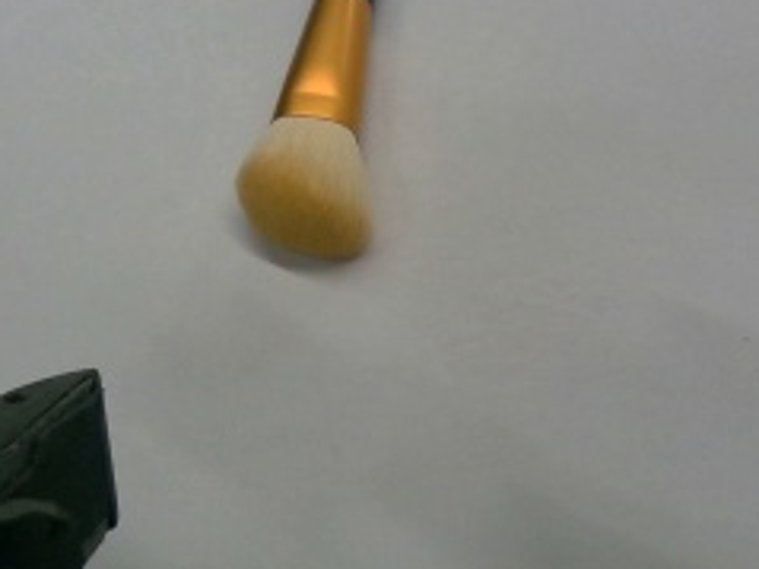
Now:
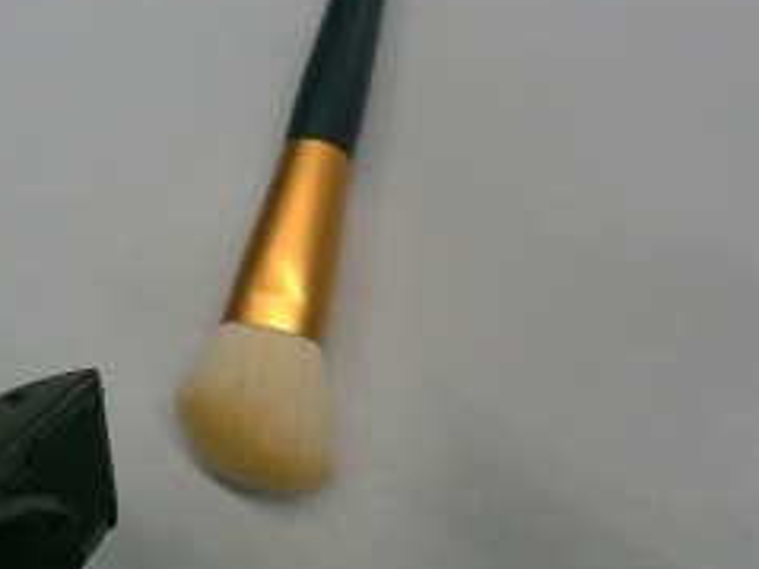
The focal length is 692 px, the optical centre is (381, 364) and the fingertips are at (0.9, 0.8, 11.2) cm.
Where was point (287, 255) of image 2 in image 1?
[326, 66]
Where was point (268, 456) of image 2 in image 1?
[315, 200]
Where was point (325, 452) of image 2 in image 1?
[364, 207]
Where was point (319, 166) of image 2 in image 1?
[347, 4]
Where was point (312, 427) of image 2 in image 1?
[352, 183]
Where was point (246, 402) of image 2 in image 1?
[294, 160]
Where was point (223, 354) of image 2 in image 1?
[274, 132]
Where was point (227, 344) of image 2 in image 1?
[276, 128]
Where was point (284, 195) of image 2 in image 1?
[319, 25]
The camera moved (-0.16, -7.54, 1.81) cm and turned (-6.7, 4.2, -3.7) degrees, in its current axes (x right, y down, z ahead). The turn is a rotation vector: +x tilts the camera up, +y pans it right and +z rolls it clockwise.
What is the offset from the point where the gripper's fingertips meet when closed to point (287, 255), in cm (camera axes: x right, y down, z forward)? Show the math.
Match in image 1: (326, 66)
Lens distortion: small
Without the rotation = (326, 66) rotated by (6.7, -4.2, 3.7) degrees = (293, -43)
Disparity in y = -43 - 255 = -298 px
Pixels from centre = -43 - 364 = -407 px
Depth = (focal length * move down - pixels from centre * move ahead) / disparity = (692 * (-7.54) - (-407) * 1.81) / (-298) = (-5217.68 - (-736.67)) / (-298) = -4481.01 / (-298) = 15.0 cm
Right of the camera = (x - centre x) * depth / focal length = (287 - 381) * 15.0 / 692 = -2.0 cm
Down from the camera = (y - centre y) * depth / focal length = (255 - 364) * 15.0 / 692 = -2.4 cm
Offset = (right, down, depth) - fingertips = (-2.0, -2.4, 15.0) - (0.9, 0.8, 11.2) = (-2.9, -3.2, 3.8) cm
Is that point where the fingertips would close? no
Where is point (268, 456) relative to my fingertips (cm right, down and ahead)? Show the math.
Match in image 1: (315, 200)
Lens distortion: small
Without the rotation = (315, 200) rotated by (6.7, -4.2, 3.7) degrees = (274, 104)
Disparity in y = 104 - 456 = -352 px
Pixels from centre = 104 - 364 = -260 px
Depth = (focal length * move down - pixels from centre * move ahead) / disparity = (692 * (-7.54) - (-260) * 1.81) / (-352) = (-5217.68 - (-470.6)) / (-352) = -4747.08 / (-352) = 13.5 cm
Right of the camera = (x - centre x) * depth / focal length = (268 - 381) * 13.5 / 692 = -2.2 cm
Down from the camera = (y - centre y) * depth / focal length = (456 - 364) * 13.5 / 692 = 1.8 cm
Offset = (right, down, depth) - fingertips = (-2.2, 1.8, 13.5) - (0.9, 0.8, 11.2) = (-3.1, 1.0, 2.3) cm
Is that point where the fingertips would close? no
